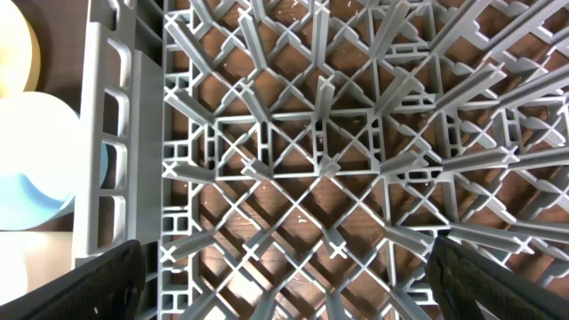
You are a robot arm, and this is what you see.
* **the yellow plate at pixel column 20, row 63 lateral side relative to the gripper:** Left
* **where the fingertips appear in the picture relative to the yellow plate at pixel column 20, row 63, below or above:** Below
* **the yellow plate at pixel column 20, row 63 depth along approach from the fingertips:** 9.7 inches
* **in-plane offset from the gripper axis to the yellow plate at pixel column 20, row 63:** Left: 11.1 inches / up: 1.4 inches
